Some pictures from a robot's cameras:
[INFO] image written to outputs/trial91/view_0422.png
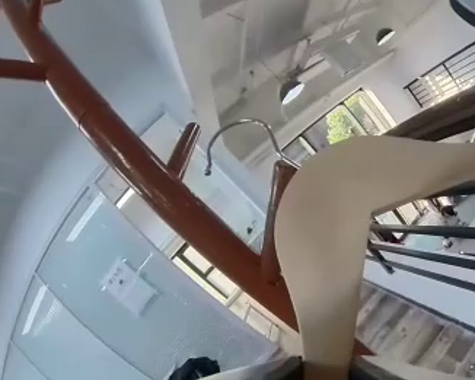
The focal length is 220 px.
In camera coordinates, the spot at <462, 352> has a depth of 47 cm.
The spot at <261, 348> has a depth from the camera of 190 cm.
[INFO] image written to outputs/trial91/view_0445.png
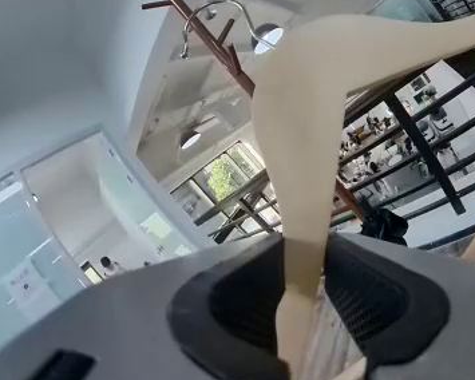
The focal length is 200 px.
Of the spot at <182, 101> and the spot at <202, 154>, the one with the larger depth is the spot at <202, 154>.
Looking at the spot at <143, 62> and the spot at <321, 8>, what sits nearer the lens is the spot at <143, 62>.
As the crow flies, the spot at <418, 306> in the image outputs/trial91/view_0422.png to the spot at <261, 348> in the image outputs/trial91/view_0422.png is 164 cm.
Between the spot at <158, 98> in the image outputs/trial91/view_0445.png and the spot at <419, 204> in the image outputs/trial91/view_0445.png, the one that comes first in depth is the spot at <419, 204> in the image outputs/trial91/view_0445.png.
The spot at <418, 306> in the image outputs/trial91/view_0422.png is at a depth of 92 cm.
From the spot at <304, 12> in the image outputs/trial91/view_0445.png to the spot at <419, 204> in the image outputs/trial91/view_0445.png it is 606 cm.
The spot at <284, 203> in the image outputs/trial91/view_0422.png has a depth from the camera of 11 cm.
